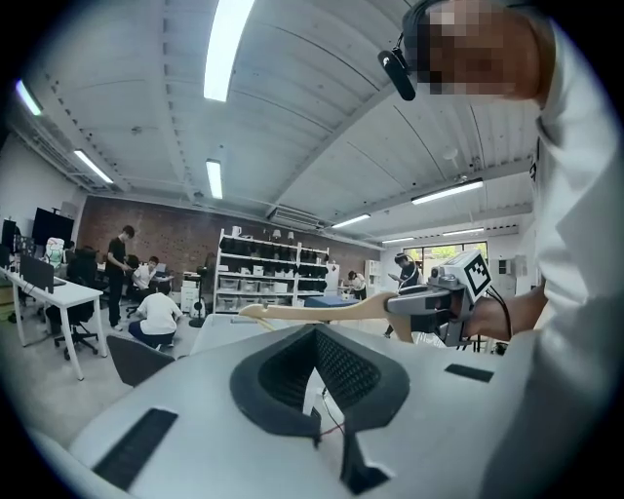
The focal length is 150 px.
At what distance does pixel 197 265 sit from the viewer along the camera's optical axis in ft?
10.775

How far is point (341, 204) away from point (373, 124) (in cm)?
221.0

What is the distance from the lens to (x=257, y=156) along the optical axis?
201.7 cm

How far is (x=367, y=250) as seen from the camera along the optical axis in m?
6.097

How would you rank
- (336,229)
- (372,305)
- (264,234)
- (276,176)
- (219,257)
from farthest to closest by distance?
1. (336,229)
2. (264,234)
3. (219,257)
4. (276,176)
5. (372,305)

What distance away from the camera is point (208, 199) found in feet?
11.125

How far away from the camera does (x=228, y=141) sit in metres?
1.663

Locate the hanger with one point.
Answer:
(312, 313)

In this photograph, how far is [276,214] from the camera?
3707mm

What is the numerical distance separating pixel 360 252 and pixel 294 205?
3511 millimetres

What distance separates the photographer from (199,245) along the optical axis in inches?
131.68

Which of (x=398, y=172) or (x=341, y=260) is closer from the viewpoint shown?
(x=398, y=172)

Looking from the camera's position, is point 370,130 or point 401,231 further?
point 401,231

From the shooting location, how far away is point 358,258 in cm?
583.4

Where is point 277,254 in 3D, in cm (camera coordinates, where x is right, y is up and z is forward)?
(-89.4, -11.7, 379.8)

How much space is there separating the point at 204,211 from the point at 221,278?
190.4 centimetres

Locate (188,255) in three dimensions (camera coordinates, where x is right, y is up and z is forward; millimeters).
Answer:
(-3177, -140, 3174)

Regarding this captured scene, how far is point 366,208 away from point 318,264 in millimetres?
2047
